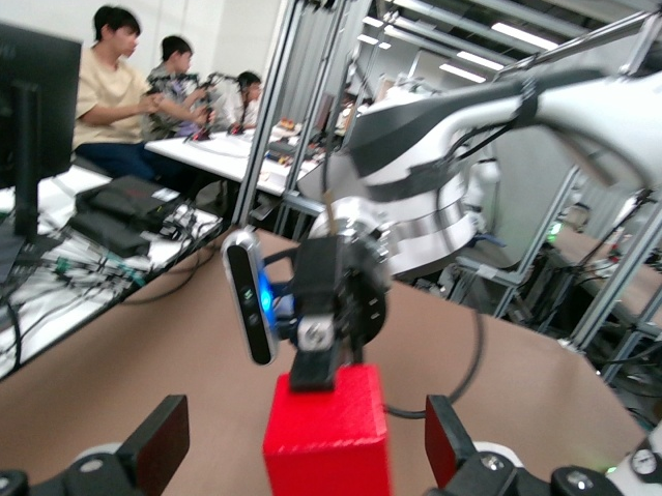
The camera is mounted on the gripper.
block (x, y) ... x=327, y=433
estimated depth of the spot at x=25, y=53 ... 79.5cm.
